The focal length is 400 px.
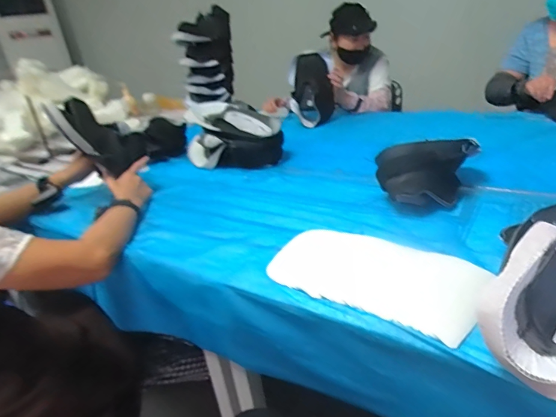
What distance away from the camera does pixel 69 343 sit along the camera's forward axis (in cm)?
93.3

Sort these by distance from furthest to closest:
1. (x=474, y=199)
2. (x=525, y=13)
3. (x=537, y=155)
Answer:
(x=525, y=13) > (x=537, y=155) > (x=474, y=199)

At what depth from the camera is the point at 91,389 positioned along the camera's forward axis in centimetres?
85.4

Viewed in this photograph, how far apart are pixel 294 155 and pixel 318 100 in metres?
0.39

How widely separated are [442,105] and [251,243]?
2070 mm

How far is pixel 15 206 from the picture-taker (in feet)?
3.63

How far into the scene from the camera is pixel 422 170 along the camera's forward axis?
76.0 centimetres

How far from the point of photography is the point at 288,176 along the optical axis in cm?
108.1

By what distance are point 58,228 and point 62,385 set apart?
40.6 cm

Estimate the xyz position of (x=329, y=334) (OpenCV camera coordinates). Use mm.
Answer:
(75, 185, 576)

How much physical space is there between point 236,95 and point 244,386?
1.62 metres

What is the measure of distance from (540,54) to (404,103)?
91.2cm

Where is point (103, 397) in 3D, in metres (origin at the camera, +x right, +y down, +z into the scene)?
(-0.368, 0.399, 0.859)

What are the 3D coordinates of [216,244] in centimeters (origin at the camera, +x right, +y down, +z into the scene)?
(-11.8, 7.0, 76.7)

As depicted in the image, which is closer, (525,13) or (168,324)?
(168,324)

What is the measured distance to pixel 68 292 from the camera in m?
1.21

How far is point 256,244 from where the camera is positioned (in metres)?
0.77

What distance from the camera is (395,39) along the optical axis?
225.4 cm

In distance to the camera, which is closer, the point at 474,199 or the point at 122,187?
the point at 474,199

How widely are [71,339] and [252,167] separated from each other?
2.030ft

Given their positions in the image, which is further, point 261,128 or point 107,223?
point 261,128

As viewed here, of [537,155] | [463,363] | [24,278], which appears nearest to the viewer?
[463,363]

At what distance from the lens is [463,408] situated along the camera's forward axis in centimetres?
51.2
